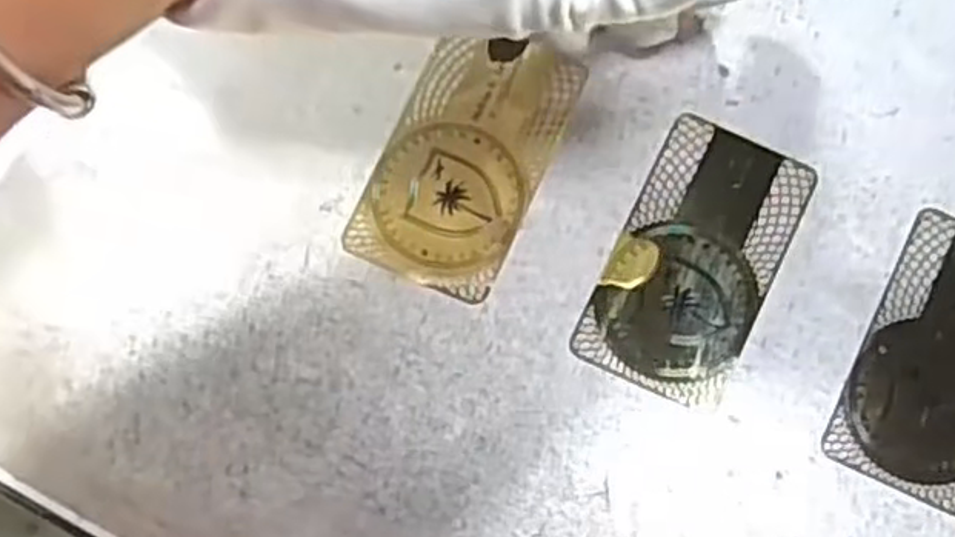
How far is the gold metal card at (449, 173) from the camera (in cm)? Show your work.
Edge pixels: (530, 42), (418, 284)
Physical size ≈ 8.4 cm
Size in the image = √((530 - 418)² + (284 - 42)²) = 267 px
Focal length ≈ 1020 px
Distance from the camera = focal length × physical size / size in the image = 1020 × 8.4 / 267 = 32.1 cm
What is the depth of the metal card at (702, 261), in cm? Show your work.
Edge pixels: (747, 138), (634, 385)
Physical size ≈ 8.4 cm
Size in the image = √((747 - 634)² + (385 - 138)²) = 272 px
Distance from the camera = focal length × physical size / size in the image = 1020 × 8.4 / 272 = 31.5 cm
